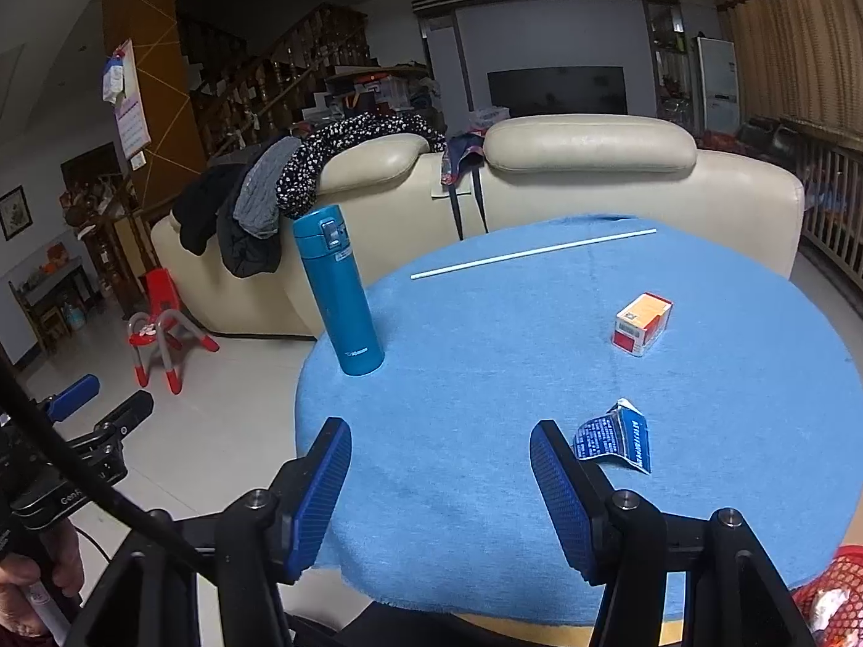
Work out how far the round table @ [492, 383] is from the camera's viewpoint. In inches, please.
17.8 inches
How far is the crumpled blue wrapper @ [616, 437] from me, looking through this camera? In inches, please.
12.5 inches
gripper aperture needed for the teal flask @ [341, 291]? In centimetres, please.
6.1 centimetres
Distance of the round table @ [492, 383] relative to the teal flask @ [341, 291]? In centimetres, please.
21.4 centimetres
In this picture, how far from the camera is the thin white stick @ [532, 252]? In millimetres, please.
746 millimetres
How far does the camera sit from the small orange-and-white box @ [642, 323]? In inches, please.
16.5 inches
